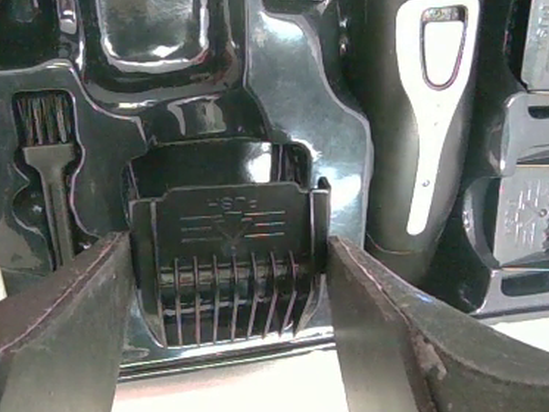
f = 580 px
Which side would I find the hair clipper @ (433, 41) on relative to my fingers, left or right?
right
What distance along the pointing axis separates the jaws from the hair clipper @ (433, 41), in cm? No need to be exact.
~5 cm
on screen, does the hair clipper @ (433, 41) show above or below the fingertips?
above
